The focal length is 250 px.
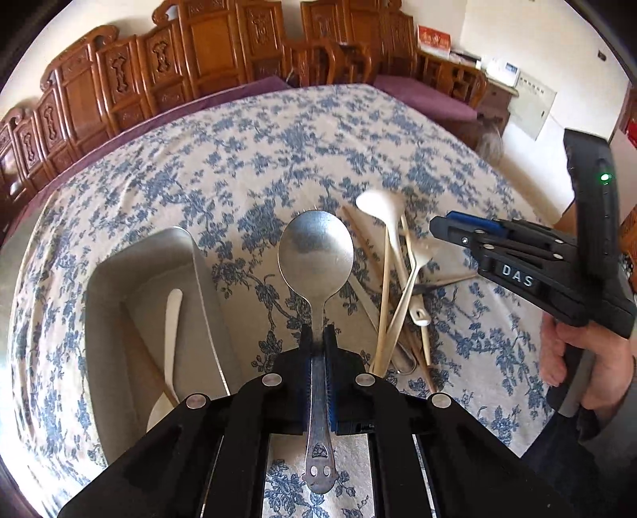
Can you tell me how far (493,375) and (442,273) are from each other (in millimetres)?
115

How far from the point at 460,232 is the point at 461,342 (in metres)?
0.100

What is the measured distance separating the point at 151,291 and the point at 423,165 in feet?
1.295

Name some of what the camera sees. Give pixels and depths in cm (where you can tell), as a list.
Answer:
- metal spoon (316,255): 14.4 cm
- white spoon (171,342): 17.6 cm
- grey tray (107,302)

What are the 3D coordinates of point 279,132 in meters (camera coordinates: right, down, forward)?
(-0.066, -0.237, 0.368)

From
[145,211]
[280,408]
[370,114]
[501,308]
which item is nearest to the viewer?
[280,408]

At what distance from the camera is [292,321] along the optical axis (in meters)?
0.199

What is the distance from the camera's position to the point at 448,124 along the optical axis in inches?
31.31

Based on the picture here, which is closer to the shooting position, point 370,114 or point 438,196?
point 438,196

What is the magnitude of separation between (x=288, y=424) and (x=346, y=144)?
0.377m

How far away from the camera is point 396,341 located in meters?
0.183

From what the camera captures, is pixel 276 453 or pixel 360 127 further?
pixel 360 127

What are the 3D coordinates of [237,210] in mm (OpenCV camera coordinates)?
(-93, -70, 266)

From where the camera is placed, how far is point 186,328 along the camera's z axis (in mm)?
189

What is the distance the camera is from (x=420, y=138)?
378mm

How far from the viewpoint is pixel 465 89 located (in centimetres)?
82.5

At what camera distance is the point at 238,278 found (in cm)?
21.9

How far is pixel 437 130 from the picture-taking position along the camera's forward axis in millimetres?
408
